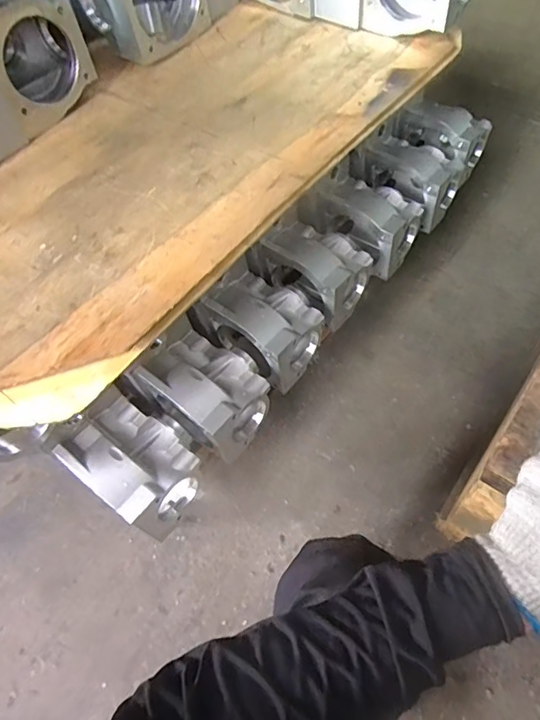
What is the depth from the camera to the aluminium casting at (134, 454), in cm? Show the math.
Opposite edges: (69, 422), (179, 520)
Actual size across the view ≈ 22.7 cm
Apparent size = sqrt((179 - 69)^2 + (520 - 422)^2) = 147 px
Focal length ≈ 500 px
Depth = focal length * actual size / apparent size = 500 * 22.7 / 147 = 77.2 cm
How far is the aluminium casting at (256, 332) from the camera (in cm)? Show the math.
Opposite edges: (210, 288), (311, 361)
Actual size across the view ≈ 22.2 cm
Apparent size = sqrt((311 - 210)^2 + (361 - 288)^2) = 125 px
Depth = focal length * actual size / apparent size = 500 * 22.2 / 125 = 88.8 cm
